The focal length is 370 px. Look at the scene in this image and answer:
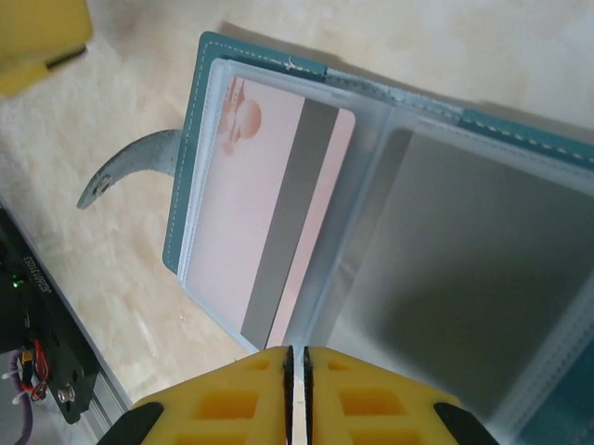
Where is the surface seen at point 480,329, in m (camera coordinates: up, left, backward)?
(-0.026, -0.046, -0.090)

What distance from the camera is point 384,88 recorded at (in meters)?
0.104

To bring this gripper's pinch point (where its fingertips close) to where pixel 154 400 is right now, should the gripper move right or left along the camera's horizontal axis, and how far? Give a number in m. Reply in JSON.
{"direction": "left", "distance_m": 0.026}

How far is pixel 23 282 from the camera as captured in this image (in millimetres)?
284

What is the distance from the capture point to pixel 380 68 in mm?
105

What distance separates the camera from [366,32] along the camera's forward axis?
107mm

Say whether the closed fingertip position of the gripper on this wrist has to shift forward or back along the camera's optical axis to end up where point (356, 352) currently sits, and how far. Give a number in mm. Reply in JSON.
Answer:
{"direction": "forward", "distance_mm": 22}

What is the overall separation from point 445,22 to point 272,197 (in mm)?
69

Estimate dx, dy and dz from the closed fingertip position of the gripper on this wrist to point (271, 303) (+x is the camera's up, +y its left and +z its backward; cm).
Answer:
(0.9, 0.9, -3.0)

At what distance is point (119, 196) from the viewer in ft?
0.667

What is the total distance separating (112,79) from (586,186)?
0.209 m

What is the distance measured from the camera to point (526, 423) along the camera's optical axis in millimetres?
87

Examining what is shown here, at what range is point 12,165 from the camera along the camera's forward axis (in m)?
0.303

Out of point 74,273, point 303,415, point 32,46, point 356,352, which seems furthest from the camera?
point 74,273

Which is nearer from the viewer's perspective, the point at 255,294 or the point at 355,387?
the point at 355,387

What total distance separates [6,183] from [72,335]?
16.1 cm

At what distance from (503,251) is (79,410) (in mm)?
307

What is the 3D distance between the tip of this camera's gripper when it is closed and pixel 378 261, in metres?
0.035

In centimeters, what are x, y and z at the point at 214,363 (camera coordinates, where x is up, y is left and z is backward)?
(-6.4, 3.9, -17.1)

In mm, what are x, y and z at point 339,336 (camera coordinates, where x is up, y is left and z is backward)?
(-35, -14, -118)

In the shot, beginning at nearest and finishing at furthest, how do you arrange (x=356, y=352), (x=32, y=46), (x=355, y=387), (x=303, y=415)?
(x=355, y=387)
(x=32, y=46)
(x=356, y=352)
(x=303, y=415)

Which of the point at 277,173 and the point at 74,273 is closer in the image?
the point at 277,173

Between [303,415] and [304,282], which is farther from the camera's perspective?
[303,415]

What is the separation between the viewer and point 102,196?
0.215m

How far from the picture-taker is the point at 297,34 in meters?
0.121

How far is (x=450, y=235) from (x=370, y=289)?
0.028m

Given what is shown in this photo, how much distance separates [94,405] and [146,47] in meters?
0.248
